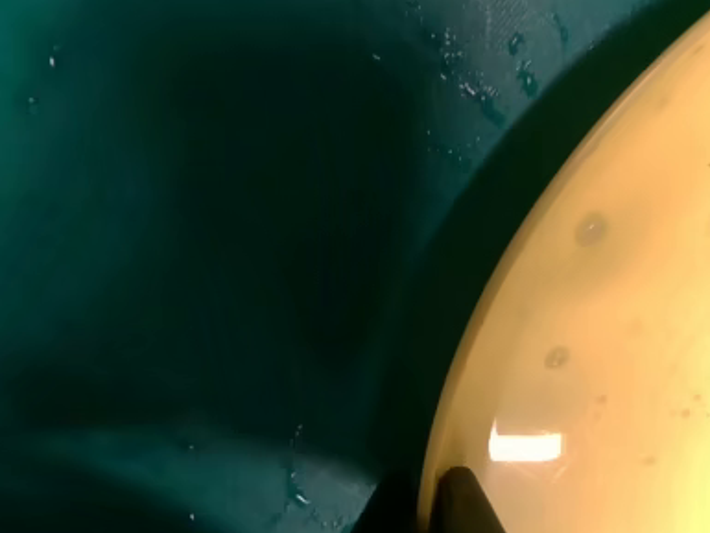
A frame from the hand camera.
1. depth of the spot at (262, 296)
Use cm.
9.2 cm
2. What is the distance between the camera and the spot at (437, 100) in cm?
8.4 cm
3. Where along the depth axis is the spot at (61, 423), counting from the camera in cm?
9.8 cm
